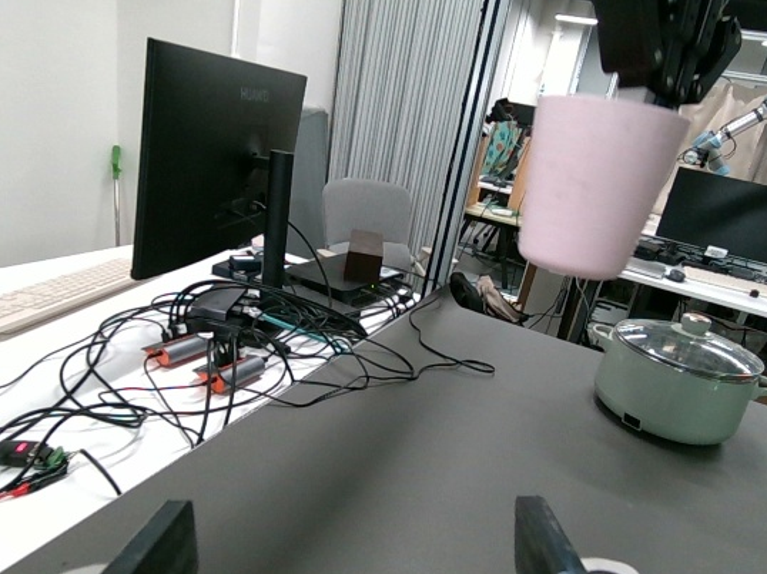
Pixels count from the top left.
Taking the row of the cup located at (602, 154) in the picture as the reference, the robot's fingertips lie below it.
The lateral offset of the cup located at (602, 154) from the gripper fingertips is 14.0 centimetres to the right.
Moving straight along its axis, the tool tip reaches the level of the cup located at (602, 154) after 19.0 centimetres.
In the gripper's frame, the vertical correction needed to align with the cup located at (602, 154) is 15.2 centimetres up.
